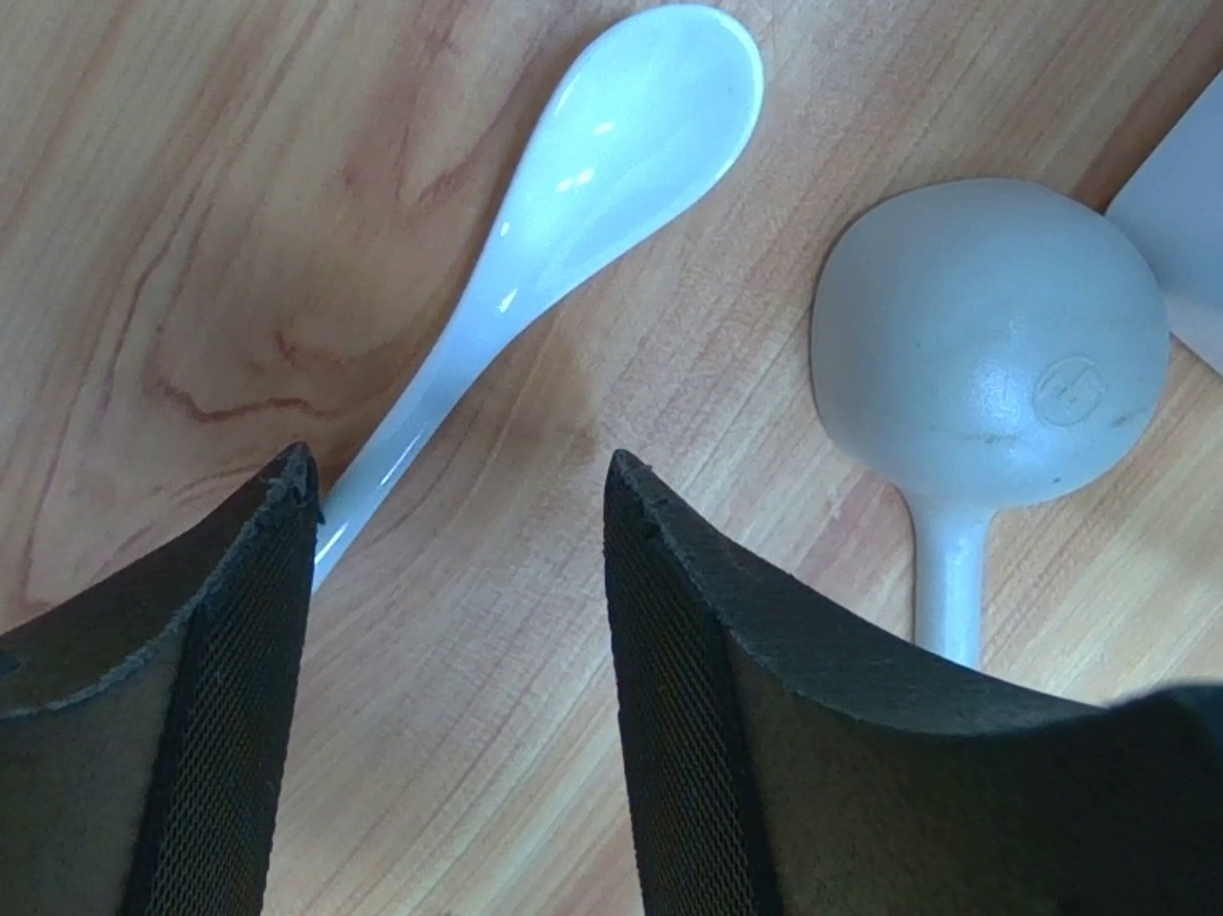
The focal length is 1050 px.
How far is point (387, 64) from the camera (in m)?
0.140
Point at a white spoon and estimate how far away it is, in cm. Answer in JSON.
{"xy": [987, 300], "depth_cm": 13.4}
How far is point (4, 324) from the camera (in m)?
0.145
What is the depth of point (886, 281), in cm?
14.3
